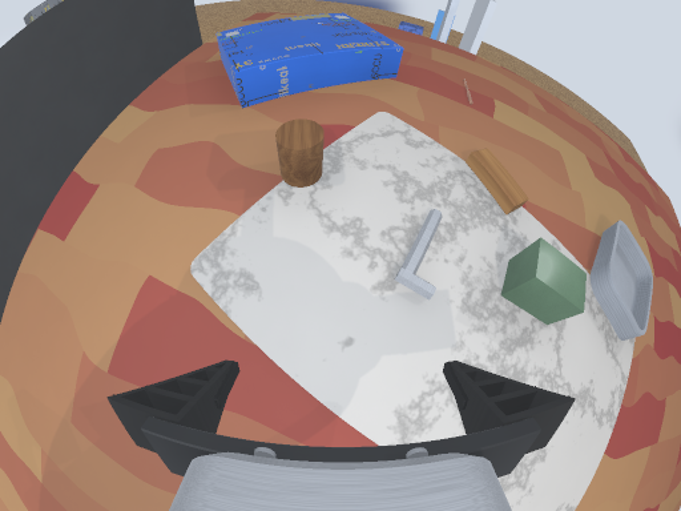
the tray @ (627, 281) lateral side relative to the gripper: right
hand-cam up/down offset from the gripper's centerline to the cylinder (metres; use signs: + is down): -0.09
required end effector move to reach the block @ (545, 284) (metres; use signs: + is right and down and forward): [0.12, -0.02, 0.03]
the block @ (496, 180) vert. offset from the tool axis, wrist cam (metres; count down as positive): -0.08
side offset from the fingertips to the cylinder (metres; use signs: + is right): -0.02
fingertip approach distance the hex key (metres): 0.06
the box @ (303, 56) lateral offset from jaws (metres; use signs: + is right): -0.03
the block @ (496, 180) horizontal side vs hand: right
